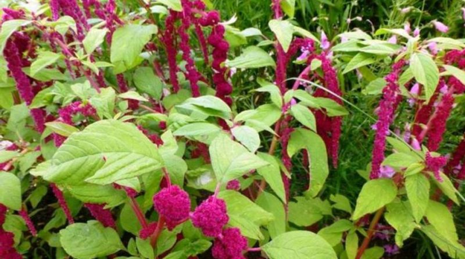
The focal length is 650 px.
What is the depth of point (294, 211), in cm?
120.2
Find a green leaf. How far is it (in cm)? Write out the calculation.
Pixel: (104, 155)
Edges: (43, 175), (154, 146)
Size in pixels = √((154 − 43)² + (175 − 146)²) = 115 px
Actual size ≈ 13.8 cm
Depth = focal length × actual size ÷ size in pixels = 650 × 13.8 ÷ 115 = 78.0 cm
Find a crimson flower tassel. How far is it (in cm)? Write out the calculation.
Pixel: (385, 117)
Edges: (373, 177), (399, 61)
Size in pixels = √((399 − 373)² + (177 − 61)²) = 119 px
Actual size ≈ 18.9 cm
Depth = focal length × actual size ÷ size in pixels = 650 × 18.9 ÷ 119 = 103.2 cm
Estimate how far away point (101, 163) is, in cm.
78.1
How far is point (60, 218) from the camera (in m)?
1.292
